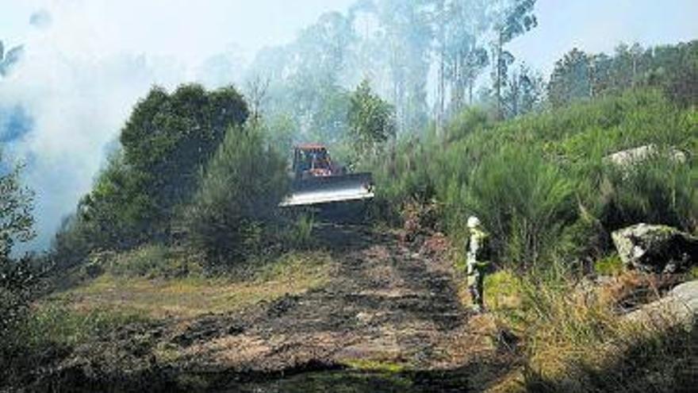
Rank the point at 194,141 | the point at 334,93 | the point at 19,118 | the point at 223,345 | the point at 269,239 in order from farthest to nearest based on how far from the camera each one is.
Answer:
the point at 334,93, the point at 19,118, the point at 194,141, the point at 269,239, the point at 223,345

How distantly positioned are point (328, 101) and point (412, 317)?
58973 mm

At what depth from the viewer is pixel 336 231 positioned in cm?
2209

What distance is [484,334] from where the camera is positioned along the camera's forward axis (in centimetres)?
938

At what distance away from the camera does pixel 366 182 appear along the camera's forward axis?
2394 cm

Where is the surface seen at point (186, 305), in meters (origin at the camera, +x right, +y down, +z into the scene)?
(-3.43, 2.30, 16.08)

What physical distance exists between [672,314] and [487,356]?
3.03 metres

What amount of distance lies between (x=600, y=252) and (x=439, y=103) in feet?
211

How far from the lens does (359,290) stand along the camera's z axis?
15.2 meters

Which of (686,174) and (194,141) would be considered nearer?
(686,174)

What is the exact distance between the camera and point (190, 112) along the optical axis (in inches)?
981

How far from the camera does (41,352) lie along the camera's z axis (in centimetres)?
904

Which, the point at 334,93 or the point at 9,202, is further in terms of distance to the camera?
the point at 334,93

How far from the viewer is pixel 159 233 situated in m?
23.6

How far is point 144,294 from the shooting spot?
18.1 meters

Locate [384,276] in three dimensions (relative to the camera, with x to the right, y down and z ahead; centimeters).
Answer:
(76, 173, 1639)

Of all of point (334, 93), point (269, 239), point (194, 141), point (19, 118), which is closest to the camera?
point (269, 239)

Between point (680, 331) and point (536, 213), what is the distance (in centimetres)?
766

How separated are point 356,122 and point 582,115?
11089mm

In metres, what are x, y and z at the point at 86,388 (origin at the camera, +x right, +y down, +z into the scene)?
(-2.65, 1.93, 7.65)

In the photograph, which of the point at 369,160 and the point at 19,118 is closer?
the point at 369,160

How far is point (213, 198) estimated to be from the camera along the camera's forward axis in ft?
67.9

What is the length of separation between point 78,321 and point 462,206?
8.17 metres
